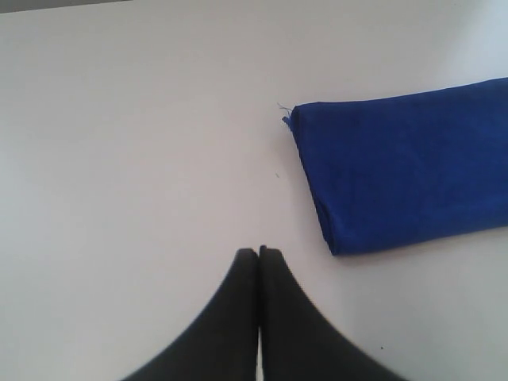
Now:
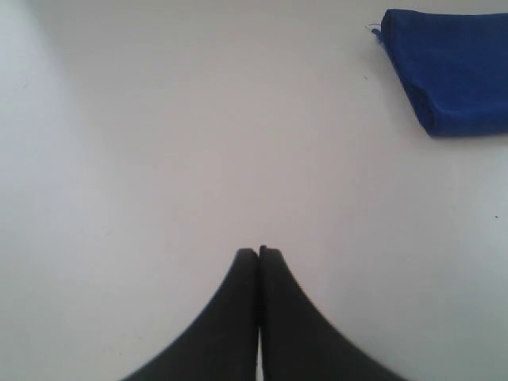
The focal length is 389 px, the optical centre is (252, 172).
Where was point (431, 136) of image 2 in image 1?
[333, 255]
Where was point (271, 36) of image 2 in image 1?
[186, 113]
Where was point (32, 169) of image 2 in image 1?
out of view
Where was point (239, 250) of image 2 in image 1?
on the gripper
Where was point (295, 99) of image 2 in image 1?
[213, 208]
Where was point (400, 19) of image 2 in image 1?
[307, 115]
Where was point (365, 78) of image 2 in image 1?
[277, 176]
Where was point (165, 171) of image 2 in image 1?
[89, 319]
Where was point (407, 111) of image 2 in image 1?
[314, 221]
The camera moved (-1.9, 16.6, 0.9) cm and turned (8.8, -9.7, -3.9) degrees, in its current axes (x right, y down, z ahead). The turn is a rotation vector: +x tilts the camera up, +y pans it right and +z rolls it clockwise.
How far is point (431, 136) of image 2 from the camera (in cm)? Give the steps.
In image 1: (333, 255)
Lens distortion: small
Without the rotation = (333, 255) rotated by (-8.8, 9.7, 3.9) degrees = (402, 335)
Shift in y = 335 − 136 = 199 px
Pixels from centre = 335 − 172 = 163 px
Depth = (focal length × move down − pixels from centre × move ahead) / shift = (389 × 16.6 − 163 × 0.9) / 199 = (6457.4 − 146.7) / 199 = 6310.7 / 199 = 31.7 cm
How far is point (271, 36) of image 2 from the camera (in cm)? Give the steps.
In image 1: (186, 113)
Lens distortion: small
Without the rotation = (186, 113) rotated by (-8.8, 9.7, 3.9) degrees = (255, 172)
Shift in y = 172 − 36 = 136 px
Pixels from centre = 172 − 172 = 0 px
Depth = (focal length × move down − pixels from centre × move ahead) / shift = (389 × 16.6 − 0 × 0.9) / 136 = (6457.4 − 0) / 136 = 6457.4 / 136 = 47.5 cm
